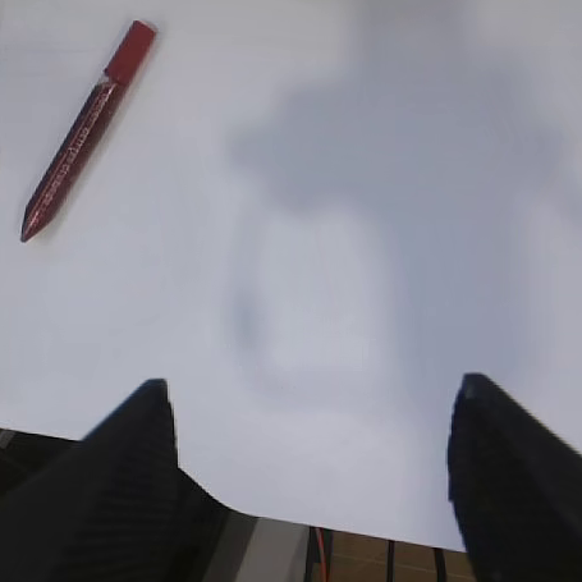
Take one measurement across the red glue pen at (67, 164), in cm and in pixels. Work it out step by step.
Physical size ≈ 12.9 cm
Edge pixels: (24, 241), (147, 25)
Size in pixels = sqrt((147 - 24)^2 + (241 - 25)^2) = 249 px
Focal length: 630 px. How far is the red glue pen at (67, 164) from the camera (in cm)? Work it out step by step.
Depth = focal length * physical size / size in pixels = 630 * 12.9 / 249 = 32.6 cm
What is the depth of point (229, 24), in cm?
33.1
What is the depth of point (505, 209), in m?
0.324
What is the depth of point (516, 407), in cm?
10.3
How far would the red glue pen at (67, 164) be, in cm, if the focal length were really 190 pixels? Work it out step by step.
Depth = focal length * physical size / size in pixels = 190 * 12.9 / 249 = 9.8 cm
